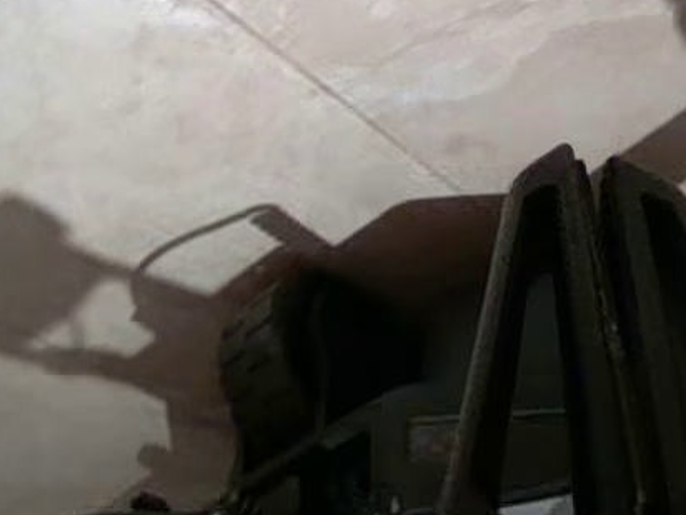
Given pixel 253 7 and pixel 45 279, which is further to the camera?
pixel 45 279

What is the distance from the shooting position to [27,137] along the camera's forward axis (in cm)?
68.3

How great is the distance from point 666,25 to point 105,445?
556 millimetres

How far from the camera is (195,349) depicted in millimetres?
819

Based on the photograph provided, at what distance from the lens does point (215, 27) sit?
2.041 feet

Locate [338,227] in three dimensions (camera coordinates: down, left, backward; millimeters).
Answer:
(-21, 1, -729)

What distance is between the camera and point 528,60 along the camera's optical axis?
0.628 m

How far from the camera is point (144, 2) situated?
61.2cm

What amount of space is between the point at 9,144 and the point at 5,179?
29mm

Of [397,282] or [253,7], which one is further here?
[397,282]

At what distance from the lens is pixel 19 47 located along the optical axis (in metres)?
0.637

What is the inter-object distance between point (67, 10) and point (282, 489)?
0.286 meters

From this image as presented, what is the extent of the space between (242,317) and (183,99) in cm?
14.6

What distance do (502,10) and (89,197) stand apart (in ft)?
0.949

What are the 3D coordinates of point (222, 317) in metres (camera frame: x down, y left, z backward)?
(0.042, 0.083, -0.795)

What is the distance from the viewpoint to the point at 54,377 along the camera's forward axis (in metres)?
0.845

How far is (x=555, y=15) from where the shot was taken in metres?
0.607

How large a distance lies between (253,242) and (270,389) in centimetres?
11.6

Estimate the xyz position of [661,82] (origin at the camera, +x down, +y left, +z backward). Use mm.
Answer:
(-107, -194, -638)

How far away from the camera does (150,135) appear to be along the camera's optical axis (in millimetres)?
677
